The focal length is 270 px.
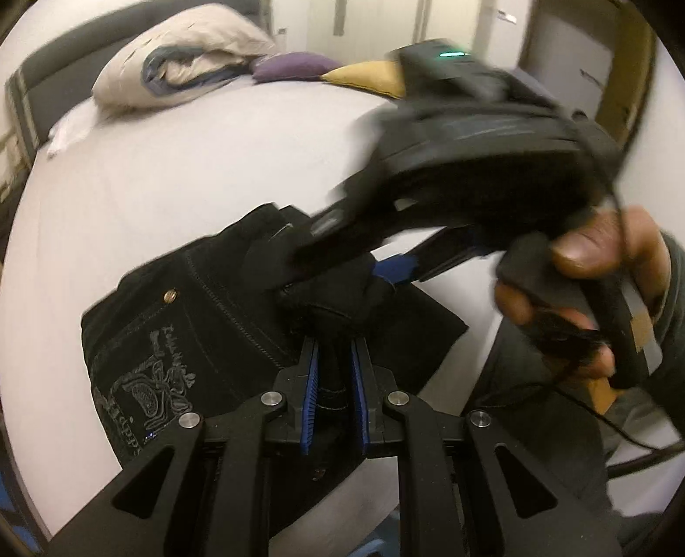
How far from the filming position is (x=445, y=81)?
0.08 meters

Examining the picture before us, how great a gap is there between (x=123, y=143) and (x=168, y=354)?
0.73m

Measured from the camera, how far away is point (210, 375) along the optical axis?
14.6 centimetres

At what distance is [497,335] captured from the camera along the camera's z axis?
0.702 ft

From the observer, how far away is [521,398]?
0.18 meters

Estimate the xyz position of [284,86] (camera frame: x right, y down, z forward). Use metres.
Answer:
(-0.191, -0.654, 0.748)

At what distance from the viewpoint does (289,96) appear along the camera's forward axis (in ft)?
2.21

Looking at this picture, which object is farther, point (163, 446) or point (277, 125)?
point (277, 125)

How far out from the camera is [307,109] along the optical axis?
600mm

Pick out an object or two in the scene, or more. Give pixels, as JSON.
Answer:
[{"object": "white bed sheet", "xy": [188, 179]}]

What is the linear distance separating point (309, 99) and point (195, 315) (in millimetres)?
728

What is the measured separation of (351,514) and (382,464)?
40 mm

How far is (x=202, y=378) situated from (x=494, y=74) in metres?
0.22

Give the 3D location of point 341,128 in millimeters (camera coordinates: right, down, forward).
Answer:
(-1, -327, 530)

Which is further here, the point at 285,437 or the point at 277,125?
the point at 277,125

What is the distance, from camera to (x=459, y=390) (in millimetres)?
182

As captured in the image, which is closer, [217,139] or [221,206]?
[221,206]

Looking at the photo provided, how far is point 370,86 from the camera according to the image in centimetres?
68.6
